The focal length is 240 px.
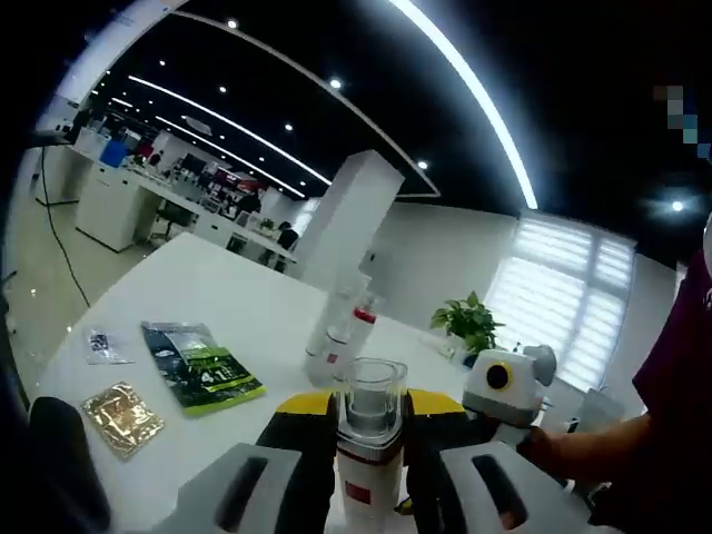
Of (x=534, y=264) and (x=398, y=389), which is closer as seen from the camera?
(x=398, y=389)

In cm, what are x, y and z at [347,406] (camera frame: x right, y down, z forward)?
(-0.8, 5.5, 9.3)

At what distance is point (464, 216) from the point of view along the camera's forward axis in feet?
10.038

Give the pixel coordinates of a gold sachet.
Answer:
(122, 414)

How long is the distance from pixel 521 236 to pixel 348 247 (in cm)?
220.6

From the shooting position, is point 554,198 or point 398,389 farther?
point 554,198

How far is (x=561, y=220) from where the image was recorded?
205.9cm

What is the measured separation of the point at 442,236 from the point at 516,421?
10.726ft

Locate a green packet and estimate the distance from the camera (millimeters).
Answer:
[200, 368], 205 millimeters

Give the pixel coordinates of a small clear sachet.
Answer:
[106,345]

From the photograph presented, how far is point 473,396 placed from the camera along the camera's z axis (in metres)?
0.191

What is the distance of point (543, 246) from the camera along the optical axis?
85.33 inches

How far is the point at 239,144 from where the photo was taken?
14.147 feet

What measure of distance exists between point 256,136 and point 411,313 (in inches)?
171.88

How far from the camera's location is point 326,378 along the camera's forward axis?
340mm

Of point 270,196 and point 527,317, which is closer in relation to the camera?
point 527,317

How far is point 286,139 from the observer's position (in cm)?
356.7

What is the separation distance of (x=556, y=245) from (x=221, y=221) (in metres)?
3.615

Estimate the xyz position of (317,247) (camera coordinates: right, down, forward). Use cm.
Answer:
(-58.1, -40.8, 275.0)

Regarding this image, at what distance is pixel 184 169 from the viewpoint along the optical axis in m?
3.375
